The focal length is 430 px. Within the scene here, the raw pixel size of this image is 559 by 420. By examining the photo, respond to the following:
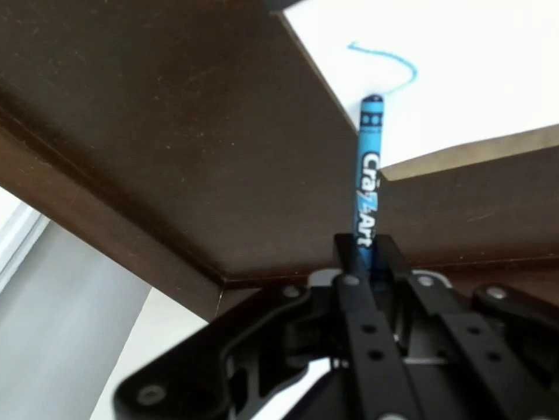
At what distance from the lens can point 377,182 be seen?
0.499 ft

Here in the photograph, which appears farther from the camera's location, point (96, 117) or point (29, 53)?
point (96, 117)

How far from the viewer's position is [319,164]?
22.6 cm

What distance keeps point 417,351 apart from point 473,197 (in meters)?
0.13

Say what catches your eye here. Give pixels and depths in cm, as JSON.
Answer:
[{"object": "blue cylindrical marker", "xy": [370, 175], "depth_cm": 15.1}]

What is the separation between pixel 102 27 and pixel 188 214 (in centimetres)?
14.5

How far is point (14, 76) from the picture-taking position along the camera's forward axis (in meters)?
0.23

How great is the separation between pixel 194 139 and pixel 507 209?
169 millimetres

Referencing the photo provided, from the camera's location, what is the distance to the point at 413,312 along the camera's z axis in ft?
0.38

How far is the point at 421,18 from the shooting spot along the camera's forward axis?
128 millimetres

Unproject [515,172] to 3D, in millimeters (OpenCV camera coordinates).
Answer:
(108, -17, 196)

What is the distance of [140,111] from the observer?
229mm

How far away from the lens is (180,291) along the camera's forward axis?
0.37 metres

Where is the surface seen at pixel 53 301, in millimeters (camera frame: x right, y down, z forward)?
(-709, 287, 1350)

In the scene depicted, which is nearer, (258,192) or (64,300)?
(258,192)

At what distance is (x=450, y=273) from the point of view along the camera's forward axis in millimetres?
270

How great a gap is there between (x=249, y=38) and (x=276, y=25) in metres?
0.01

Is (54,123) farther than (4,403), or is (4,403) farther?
(4,403)
